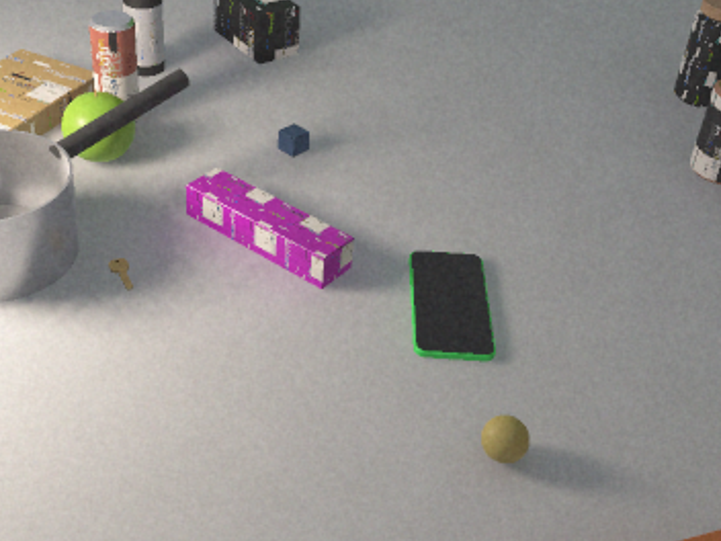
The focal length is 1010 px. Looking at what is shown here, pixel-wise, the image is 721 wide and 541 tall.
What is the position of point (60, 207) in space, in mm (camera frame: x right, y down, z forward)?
(-288, -60, 957)

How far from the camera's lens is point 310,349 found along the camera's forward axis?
0.946 m

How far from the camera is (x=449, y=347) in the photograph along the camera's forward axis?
0.952 metres

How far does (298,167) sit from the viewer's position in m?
1.192

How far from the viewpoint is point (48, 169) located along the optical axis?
3.420 ft

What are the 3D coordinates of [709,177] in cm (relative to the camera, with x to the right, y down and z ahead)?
(41.2, -11.0, 122.7)

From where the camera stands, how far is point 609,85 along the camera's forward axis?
4.643 ft

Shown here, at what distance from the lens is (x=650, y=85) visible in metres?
1.424

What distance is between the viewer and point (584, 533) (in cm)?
80.6

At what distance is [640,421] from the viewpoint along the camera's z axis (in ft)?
2.981
